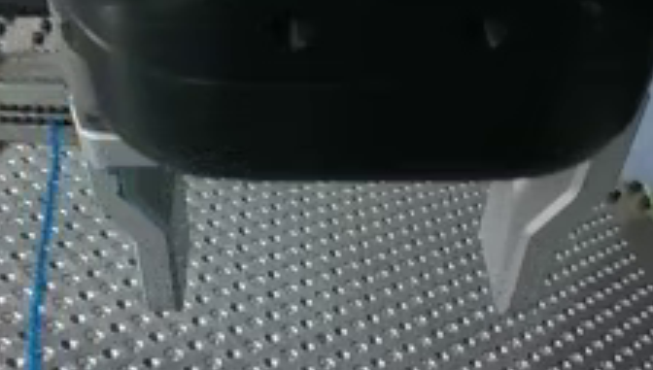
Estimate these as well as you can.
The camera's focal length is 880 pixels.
[request] I need to know which is nearer the camera, the spot at pixel (567, 307) or the spot at pixel (601, 240).
[reply] The spot at pixel (567, 307)
[request] The spot at pixel (53, 252) or the spot at pixel (1, 365), farther from camera?
[reply] The spot at pixel (53, 252)
[request] Can you tell how far the spot at pixel (628, 351) is from the camera?
[reply] 576 mm
[request] Estimate the camera's range to the spot at pixel (368, 211).
[reply] 626 mm
